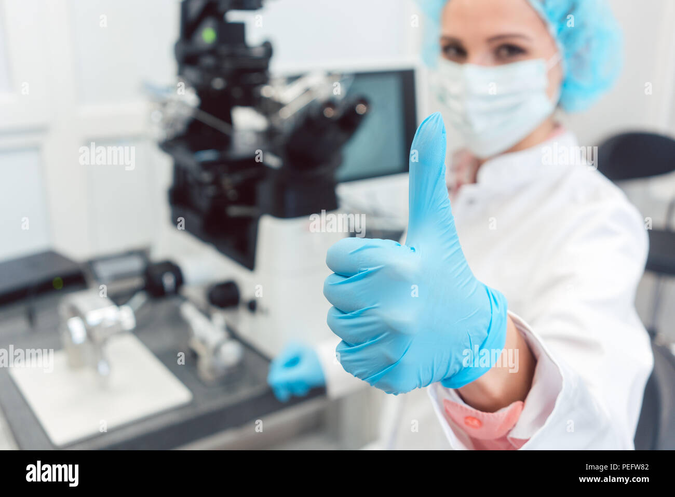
**Estimate the distance between the camera and the white face mask. Reply in plain English.**
From the viewpoint of this photo, the white face mask is 839mm away.

**Estimate the distance between the camera and the white lab coat. Reply in plain English.**
From the viewpoint of this photo, the white lab coat is 734mm away.

**Estimate the distance between the camera and point [21, 71]. Reply in plain English.**
From the viewpoint of this photo, point [21, 71] is 1252mm away.

**Estimate the distance between the camera and point [607, 345]. Reply in plain English.**
From the viewpoint of this photo, point [607, 345] is 685mm away.

**Estimate the distance between the camera and point [566, 21]. Reply in plain English.**
From the viewpoint of this photo, point [566, 21] is 845mm away.

**Estimate the distance between the camera and point [13, 340]. Reply in plain English.**
From the viewpoint of this photo, point [13, 340] is 1013mm away.

**Report the point-to-point distance between the white face mask at [495, 101] and point [566, 21]. Reply in plain English.**
The distance of the white face mask at [495, 101] from point [566, 21] is about 117mm.

